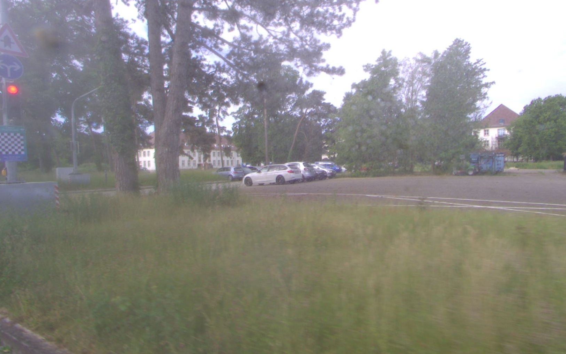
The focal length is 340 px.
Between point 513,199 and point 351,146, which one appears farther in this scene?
point 351,146

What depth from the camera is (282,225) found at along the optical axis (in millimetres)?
6367

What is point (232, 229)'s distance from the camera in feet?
19.2

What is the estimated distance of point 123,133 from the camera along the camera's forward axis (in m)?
11.5

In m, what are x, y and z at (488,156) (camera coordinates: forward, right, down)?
(26.73, 16.52, -1.59)

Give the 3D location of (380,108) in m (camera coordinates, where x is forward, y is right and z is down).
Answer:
(28.80, 8.36, -5.60)

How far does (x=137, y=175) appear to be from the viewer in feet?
39.2

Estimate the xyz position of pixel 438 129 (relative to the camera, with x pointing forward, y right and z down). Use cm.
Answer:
(2489, 1156, -338)

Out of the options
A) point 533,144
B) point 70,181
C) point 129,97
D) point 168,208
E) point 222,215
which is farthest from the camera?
point 533,144

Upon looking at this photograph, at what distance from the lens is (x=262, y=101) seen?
53.9 feet

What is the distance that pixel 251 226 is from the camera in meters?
6.44

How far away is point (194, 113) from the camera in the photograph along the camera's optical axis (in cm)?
4165

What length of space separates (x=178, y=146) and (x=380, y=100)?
20845 millimetres

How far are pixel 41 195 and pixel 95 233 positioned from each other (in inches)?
89.5

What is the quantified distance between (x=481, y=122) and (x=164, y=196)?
23.2 meters

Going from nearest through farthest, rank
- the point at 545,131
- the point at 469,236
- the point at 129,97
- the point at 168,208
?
the point at 469,236
the point at 168,208
the point at 129,97
the point at 545,131

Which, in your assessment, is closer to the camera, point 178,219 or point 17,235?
point 17,235

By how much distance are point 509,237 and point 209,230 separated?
15.6 feet

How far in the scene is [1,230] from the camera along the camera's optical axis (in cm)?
542

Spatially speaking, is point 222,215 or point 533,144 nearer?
point 222,215

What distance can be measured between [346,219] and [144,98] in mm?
63412

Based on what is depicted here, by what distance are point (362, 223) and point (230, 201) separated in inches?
182

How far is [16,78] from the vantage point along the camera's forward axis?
29.3 feet
